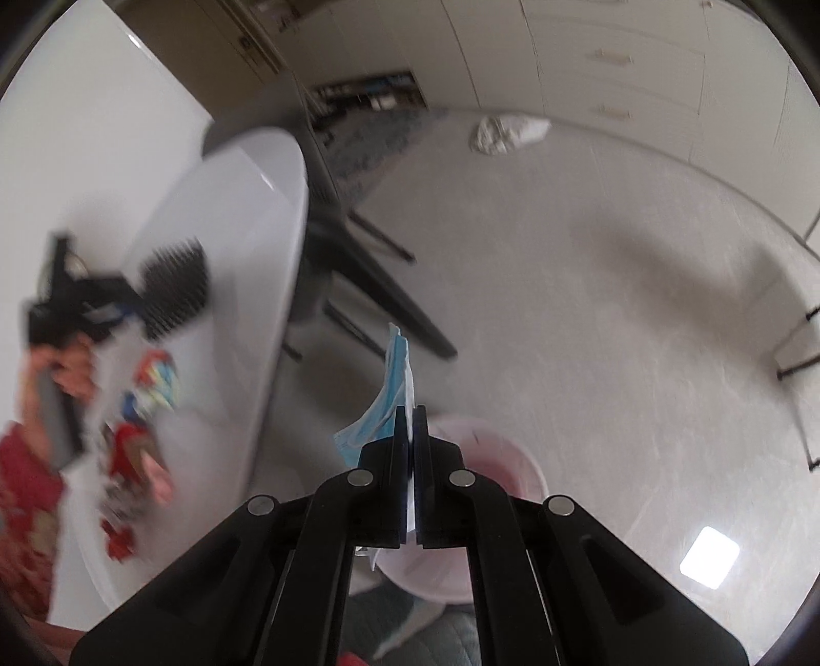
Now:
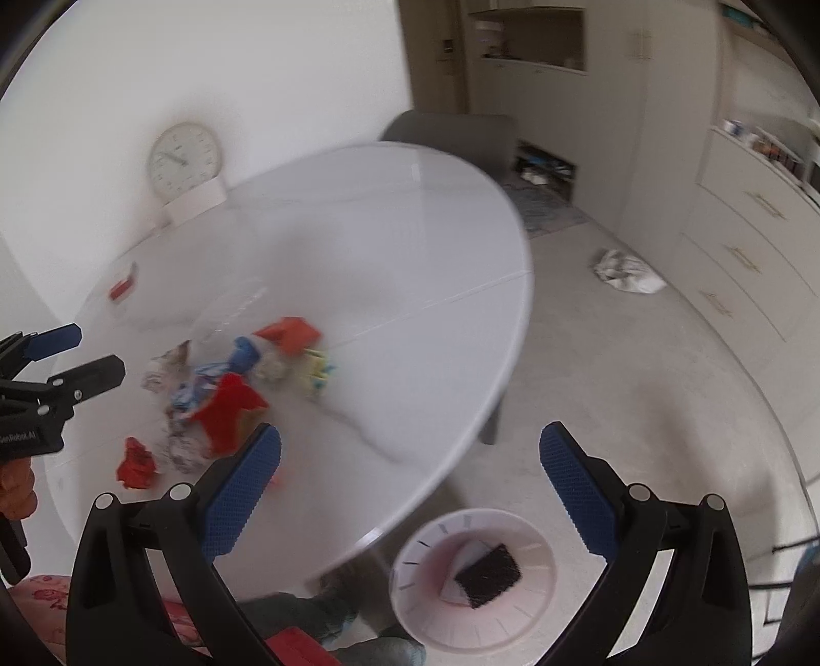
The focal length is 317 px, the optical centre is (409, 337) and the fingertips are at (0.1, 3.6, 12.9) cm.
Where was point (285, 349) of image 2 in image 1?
[144, 380]
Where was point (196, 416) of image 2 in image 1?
[113, 469]
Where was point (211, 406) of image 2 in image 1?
[116, 454]
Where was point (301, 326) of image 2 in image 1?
[148, 356]
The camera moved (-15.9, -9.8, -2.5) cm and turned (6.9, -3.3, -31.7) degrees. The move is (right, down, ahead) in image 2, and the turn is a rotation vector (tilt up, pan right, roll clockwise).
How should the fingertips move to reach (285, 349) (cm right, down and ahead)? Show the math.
In image 1: (144, 380)
Lens distortion: too large to triangulate
Estimated depth ≈ 34.3 cm
Right of the camera ≈ -14.2 cm
Down from the camera ≈ 1.3 cm
Offset = (right, down, depth) - fingertips = (-14.2, 1.3, 34.3) - (0.1, 3.6, 12.9) = (-14.3, -2.3, 21.4) cm
Between the fingers? no
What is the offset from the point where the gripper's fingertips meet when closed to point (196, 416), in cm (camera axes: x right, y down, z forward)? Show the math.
In image 1: (113, 469)
Lens distortion: too large to triangulate
Estimated depth ≈ 26.9 cm
Right of the camera ≈ -22.2 cm
Down from the camera ≈ 8.2 cm
Offset = (right, down, depth) - fingertips = (-22.2, 8.2, 26.9) - (0.1, 3.6, 12.9) = (-22.3, 4.6, 14.0) cm
Between the fingers? no
